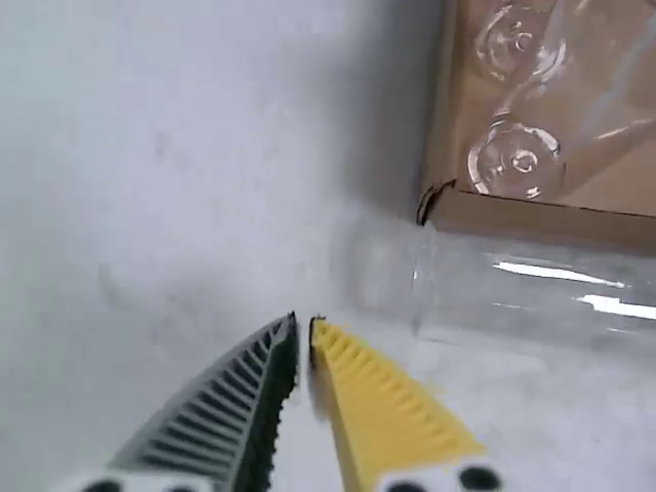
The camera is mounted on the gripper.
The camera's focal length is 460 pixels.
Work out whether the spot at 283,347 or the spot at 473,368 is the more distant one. The spot at 473,368 lies farther out.
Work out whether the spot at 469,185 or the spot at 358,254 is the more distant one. The spot at 358,254 lies farther out.
